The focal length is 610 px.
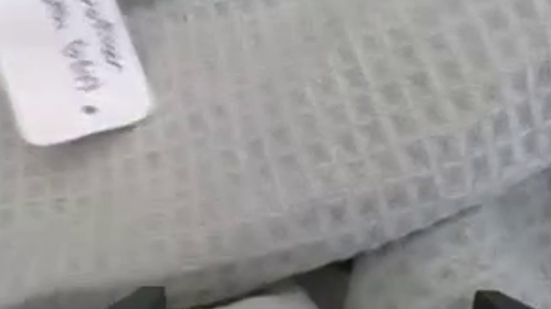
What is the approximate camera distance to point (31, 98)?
15.8 cm

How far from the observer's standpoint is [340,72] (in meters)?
0.151

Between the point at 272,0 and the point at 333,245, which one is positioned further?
the point at 272,0

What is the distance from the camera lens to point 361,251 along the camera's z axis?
0.473ft

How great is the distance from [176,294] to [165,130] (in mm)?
42

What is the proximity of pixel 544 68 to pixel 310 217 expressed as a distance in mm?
64

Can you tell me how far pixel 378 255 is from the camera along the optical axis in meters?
0.148

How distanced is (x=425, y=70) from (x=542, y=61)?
0.026 metres

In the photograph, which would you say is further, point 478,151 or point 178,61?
point 178,61

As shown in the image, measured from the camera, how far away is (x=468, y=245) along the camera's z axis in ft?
0.468

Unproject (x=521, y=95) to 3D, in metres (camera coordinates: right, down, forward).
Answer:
(0.057, -0.013, 0.143)

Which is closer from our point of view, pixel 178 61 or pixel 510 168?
pixel 510 168

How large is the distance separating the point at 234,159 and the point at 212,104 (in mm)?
17

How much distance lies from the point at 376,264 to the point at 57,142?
3.41 inches

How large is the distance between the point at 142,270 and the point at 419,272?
0.065 m

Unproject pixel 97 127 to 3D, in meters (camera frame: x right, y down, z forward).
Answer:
(-0.046, -0.007, 0.157)

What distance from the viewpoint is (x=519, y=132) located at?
142 millimetres

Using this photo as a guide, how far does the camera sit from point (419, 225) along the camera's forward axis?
14.1 centimetres

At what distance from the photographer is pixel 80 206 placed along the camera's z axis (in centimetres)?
15.3

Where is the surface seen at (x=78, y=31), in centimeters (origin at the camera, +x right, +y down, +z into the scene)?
(-5.2, -3.2, 16.2)

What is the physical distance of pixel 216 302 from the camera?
0.486ft
